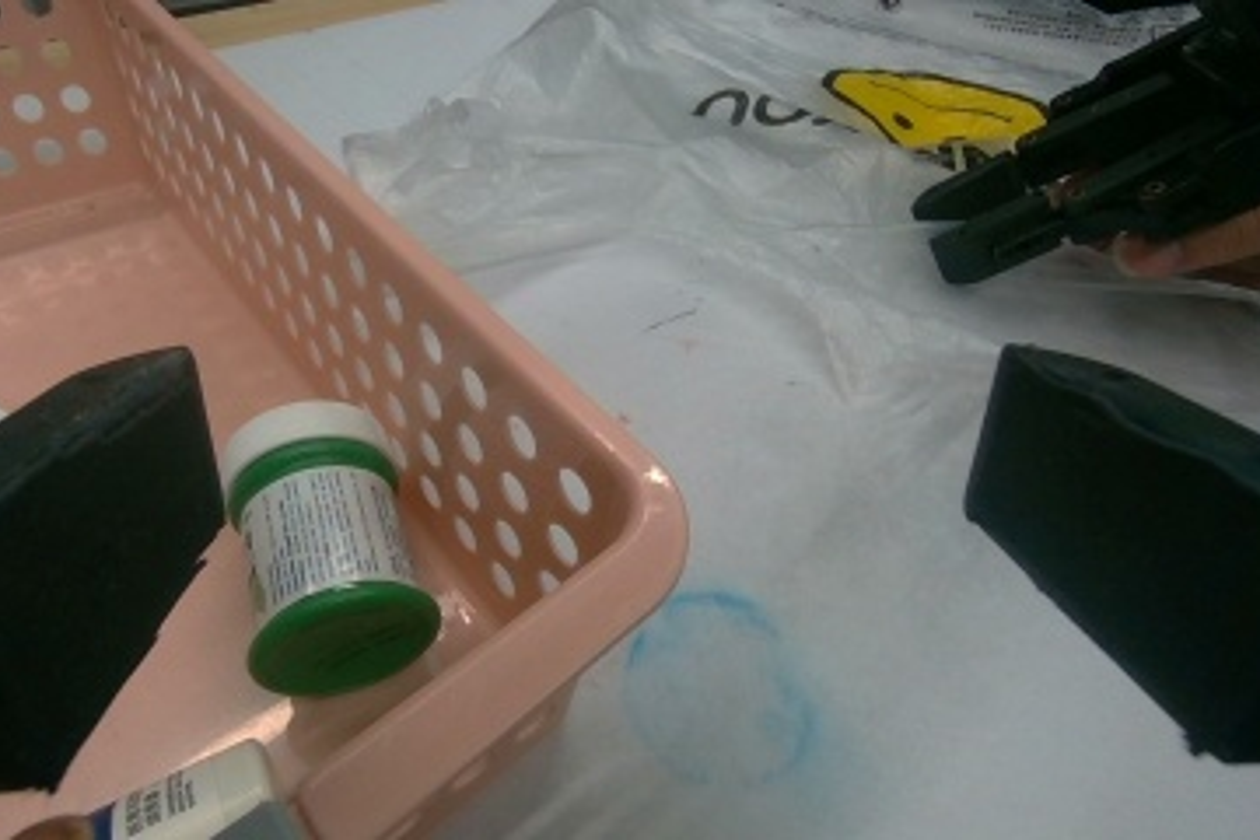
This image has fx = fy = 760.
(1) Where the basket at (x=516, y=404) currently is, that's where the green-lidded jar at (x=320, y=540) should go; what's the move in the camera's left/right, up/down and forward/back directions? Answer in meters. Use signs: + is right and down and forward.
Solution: 0.041, -0.027, -0.020
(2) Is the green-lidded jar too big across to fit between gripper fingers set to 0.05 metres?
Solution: no
